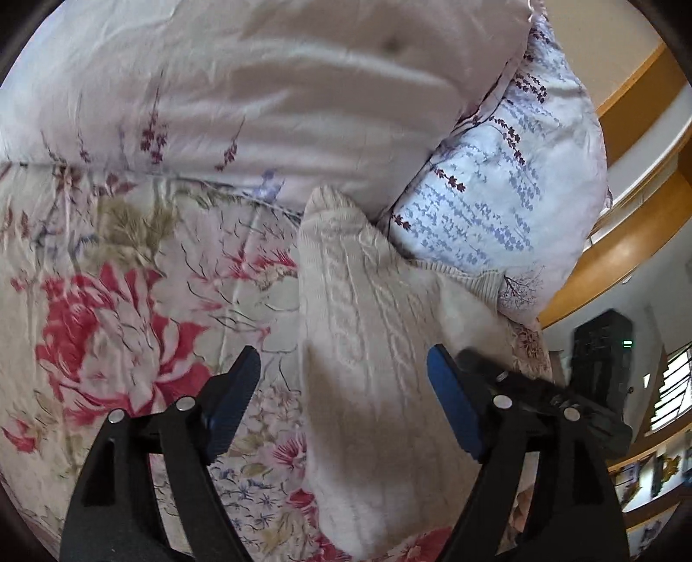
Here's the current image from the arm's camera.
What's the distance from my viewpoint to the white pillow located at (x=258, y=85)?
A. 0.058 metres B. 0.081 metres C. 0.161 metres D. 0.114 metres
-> D. 0.114 metres
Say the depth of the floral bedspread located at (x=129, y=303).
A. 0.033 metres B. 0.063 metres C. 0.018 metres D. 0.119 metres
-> D. 0.119 metres
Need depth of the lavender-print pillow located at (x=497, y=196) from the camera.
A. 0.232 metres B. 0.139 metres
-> A. 0.232 metres
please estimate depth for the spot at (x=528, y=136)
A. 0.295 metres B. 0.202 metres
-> B. 0.202 metres
